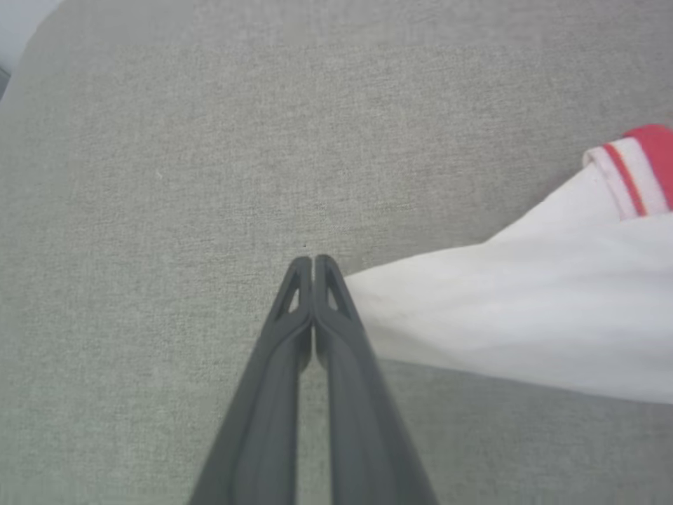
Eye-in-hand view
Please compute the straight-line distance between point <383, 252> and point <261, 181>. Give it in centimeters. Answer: Roughly 7.7 centimeters.
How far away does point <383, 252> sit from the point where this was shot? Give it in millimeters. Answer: I'd estimate 164 millimeters.
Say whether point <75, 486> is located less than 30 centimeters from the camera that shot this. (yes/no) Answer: yes
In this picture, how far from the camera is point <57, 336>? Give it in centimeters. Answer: Maybe 18.1 centimeters.
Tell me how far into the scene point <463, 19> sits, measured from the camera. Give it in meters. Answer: Maybe 0.197 meters.
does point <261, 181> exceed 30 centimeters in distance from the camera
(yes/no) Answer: no
